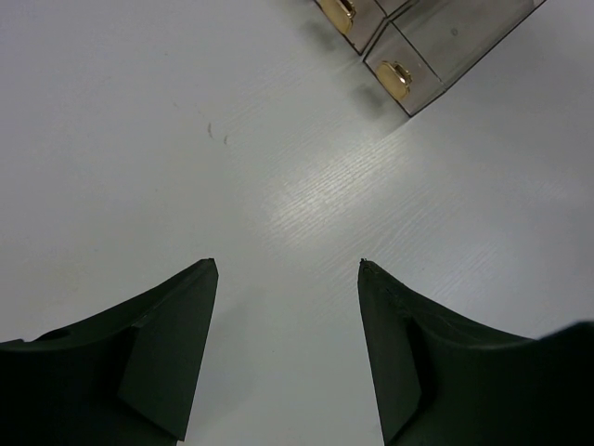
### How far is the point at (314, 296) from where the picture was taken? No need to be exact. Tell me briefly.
34 centimetres, roughly.

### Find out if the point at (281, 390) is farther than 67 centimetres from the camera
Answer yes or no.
No.

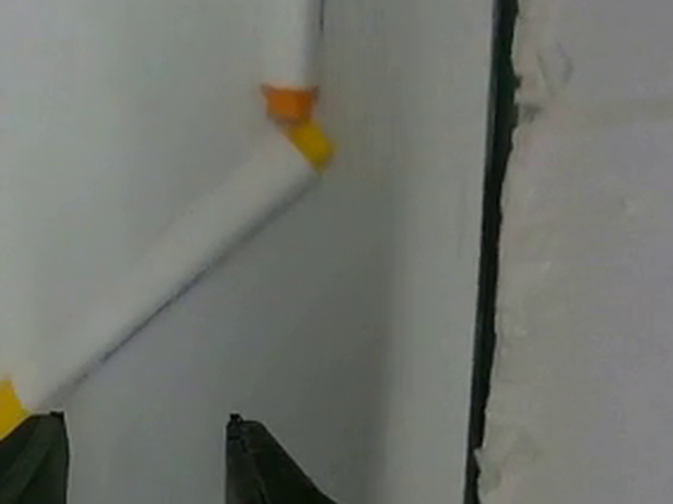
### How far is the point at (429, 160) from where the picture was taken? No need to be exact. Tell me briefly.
22 centimetres, roughly.

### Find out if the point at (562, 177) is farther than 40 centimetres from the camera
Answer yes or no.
No.

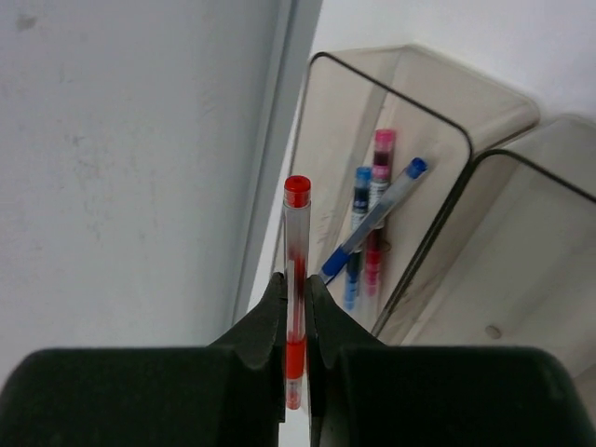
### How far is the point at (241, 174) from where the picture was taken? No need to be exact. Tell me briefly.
37 centimetres, roughly.

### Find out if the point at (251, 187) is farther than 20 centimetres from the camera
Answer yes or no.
Yes.

